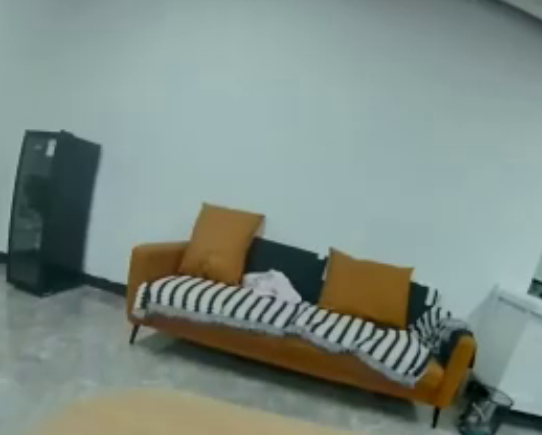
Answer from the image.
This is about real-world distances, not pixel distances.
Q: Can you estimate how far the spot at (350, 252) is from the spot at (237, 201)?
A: 0.77 m
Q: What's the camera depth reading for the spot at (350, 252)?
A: 1.92 m
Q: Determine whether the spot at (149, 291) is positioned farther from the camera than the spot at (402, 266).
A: no
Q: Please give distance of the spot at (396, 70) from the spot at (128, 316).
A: 2.04 m
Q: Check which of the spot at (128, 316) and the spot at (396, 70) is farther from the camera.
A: the spot at (396, 70)
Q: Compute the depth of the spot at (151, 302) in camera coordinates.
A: 1.46 m
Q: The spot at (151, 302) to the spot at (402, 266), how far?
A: 1.42 m
